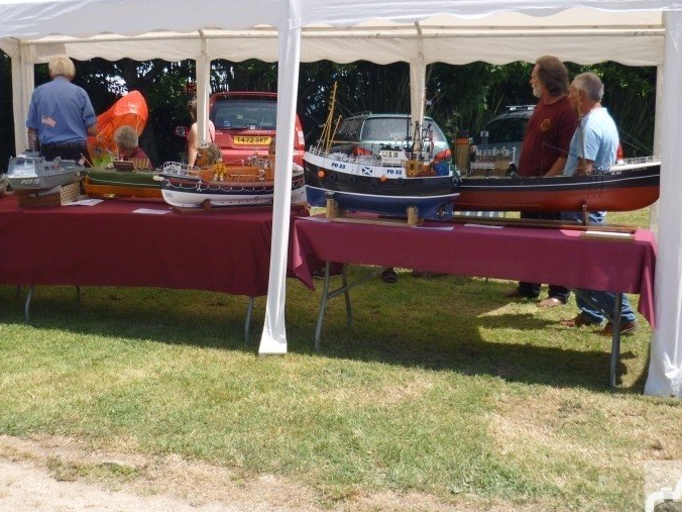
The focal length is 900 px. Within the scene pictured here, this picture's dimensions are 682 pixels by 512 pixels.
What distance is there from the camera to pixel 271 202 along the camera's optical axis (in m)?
6.22

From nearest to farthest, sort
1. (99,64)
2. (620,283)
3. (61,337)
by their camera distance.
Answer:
(620,283) < (61,337) < (99,64)

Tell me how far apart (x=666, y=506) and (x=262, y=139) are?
698 cm

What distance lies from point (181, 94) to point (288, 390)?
10712mm

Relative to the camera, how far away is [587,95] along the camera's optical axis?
5.95m

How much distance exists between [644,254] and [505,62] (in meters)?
4.16

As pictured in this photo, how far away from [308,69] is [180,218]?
31.6 feet

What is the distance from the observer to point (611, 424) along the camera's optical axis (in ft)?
15.4

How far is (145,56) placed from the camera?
10.1 metres

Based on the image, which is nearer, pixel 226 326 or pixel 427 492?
pixel 427 492

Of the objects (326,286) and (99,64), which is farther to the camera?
(99,64)

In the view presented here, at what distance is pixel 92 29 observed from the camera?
19.2 ft

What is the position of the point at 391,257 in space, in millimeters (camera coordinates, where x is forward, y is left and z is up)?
(5551, -310, -4)

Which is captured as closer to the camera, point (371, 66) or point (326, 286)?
point (326, 286)

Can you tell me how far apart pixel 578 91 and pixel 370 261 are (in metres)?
1.81

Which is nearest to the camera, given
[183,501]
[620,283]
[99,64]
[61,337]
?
[183,501]

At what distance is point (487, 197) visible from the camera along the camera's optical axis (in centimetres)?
582

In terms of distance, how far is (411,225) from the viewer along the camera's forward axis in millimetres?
5541

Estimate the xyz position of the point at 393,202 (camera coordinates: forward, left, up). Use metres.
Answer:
(5.68, -0.33, 0.34)

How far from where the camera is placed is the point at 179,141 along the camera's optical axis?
16181mm

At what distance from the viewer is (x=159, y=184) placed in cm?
657

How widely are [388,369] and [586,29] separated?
4096mm

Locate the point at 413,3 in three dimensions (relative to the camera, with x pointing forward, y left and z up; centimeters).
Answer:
(521, -42, 147)
